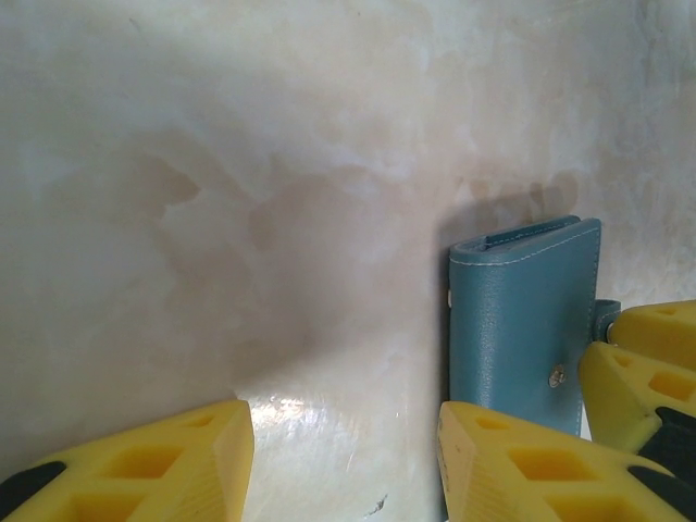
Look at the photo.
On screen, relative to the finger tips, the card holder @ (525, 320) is higher.
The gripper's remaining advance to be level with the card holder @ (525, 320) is 3.8 centimetres.
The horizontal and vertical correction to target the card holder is 5.4 centimetres to the right and 0.1 centimetres up.
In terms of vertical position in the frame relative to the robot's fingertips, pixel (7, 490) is further down.
